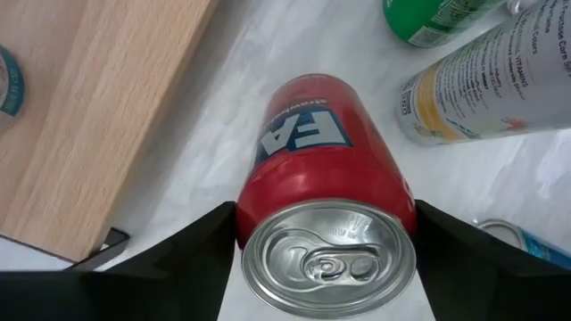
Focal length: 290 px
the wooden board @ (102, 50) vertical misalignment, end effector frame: Up: 6.0 cm.
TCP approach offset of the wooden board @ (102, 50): 6.3 cm.
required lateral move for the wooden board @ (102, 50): Left.
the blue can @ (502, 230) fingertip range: 16.1 cm.
